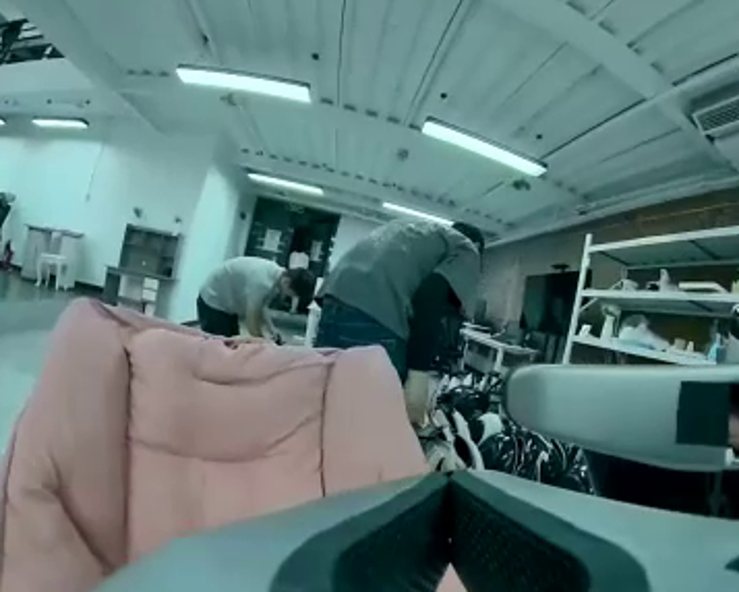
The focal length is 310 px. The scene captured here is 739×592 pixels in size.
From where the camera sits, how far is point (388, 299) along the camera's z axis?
3.086 ft

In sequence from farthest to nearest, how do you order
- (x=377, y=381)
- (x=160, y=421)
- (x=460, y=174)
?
(x=460, y=174) > (x=377, y=381) > (x=160, y=421)

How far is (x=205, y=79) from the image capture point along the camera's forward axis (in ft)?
8.12

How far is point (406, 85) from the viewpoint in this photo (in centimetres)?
235.0

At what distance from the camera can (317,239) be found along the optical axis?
16.412 ft

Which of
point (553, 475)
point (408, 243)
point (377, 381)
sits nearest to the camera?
point (377, 381)

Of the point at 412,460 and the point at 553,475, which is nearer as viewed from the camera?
the point at 412,460

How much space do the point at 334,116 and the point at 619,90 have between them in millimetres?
2565

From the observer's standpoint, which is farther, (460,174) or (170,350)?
(460,174)

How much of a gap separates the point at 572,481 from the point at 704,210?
266.4cm

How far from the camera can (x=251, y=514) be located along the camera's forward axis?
1.554 ft

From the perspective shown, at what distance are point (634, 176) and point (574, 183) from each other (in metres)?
0.81

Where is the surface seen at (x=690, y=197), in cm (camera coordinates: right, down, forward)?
(286.1, -99.2, 189.2)

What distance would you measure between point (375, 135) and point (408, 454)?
3.37 metres

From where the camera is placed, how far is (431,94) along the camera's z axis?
2401mm

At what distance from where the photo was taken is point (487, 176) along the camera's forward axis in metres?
3.84

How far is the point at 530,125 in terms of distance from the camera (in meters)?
2.54

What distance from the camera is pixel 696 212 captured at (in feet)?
5.95

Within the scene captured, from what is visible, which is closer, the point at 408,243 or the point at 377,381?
the point at 377,381

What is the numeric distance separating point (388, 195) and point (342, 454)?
454.5 centimetres

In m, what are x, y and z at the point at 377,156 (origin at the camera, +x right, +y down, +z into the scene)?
(0.060, -1.708, 3.711)

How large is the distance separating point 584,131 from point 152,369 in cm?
349.0

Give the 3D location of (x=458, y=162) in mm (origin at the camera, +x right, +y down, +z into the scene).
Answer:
(1038, -1660, 3592)
